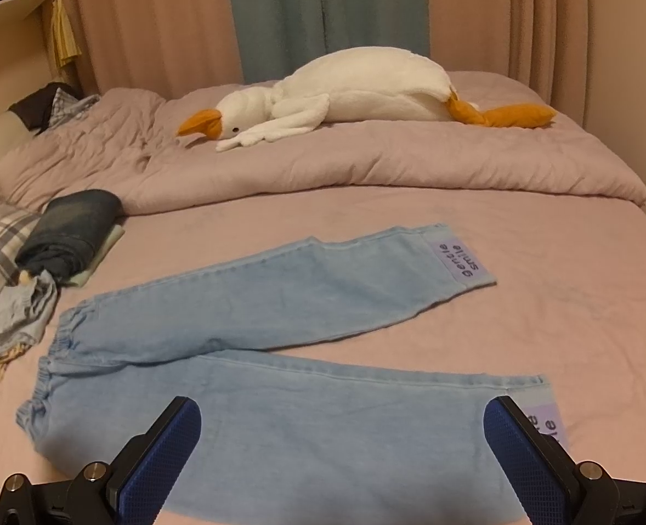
Operator: How far from the camera would you say pixel (270,399) is? (in centimeters) Spell it out.
Robot: thirty-two centimetres
Operator: Can you tell how far pixel (196,315) is from the camera? (in centimeters) Spell it out.
Robot: forty-three centimetres
Operator: What's the z-distance of pixel (259,193) from the camera? (in centimeters) Spell it out.
Robot: sixty-five centimetres
Operator: Determine whether pixel (601,340) is located at a distance greater than 20 centimetres from the camera. Answer yes or no.
Robot: yes
Operator: Pixel (491,178) is how far from the camera? (in centimeters) Spell it out.
Robot: fifty-six centimetres
Operator: How much farther from the viewer is pixel (432,75) than pixel (221,255)? (in centimeters) Spell it out.
Robot: twelve centimetres
